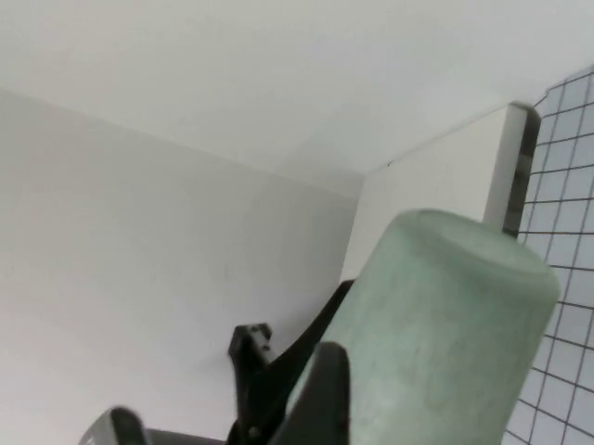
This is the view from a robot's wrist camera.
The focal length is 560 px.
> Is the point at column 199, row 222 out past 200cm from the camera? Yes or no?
No.
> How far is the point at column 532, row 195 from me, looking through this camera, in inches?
Its depth is about 29in.
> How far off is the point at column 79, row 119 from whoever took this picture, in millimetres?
Its depth is about 1251mm.
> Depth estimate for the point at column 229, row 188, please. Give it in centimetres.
132cm.
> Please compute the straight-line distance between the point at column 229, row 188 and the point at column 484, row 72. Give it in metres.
I'd say 0.71m.
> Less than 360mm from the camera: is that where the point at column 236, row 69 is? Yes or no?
No.
